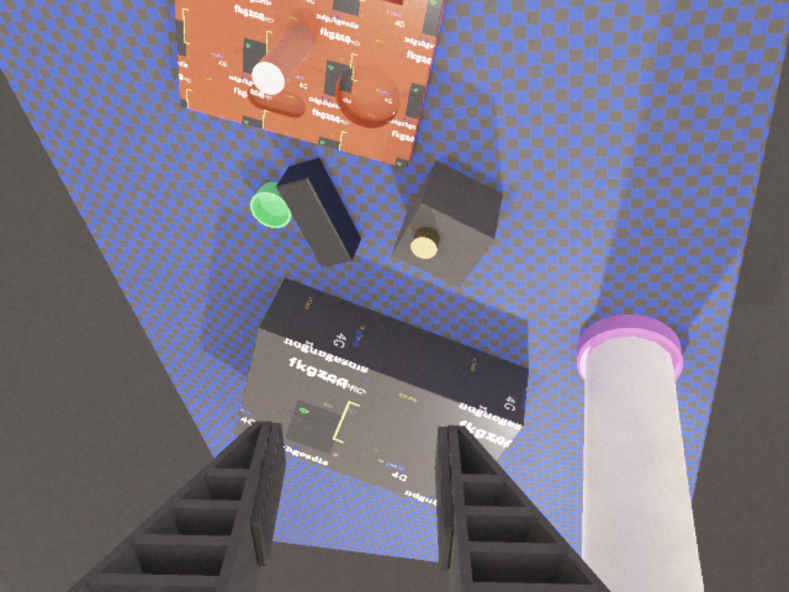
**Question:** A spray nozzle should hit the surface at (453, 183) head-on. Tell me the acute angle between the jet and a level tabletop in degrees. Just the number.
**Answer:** 0

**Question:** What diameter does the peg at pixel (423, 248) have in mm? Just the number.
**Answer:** 19

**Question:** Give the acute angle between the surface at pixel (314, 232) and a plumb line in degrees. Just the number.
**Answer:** 90

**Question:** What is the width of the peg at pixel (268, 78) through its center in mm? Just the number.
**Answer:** 21

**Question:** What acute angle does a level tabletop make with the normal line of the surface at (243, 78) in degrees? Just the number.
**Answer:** 89

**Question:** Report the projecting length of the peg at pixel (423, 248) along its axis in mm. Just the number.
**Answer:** 13

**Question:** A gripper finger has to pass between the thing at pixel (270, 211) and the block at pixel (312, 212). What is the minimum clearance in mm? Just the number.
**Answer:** 9

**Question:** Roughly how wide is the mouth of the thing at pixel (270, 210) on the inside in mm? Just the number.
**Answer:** 33

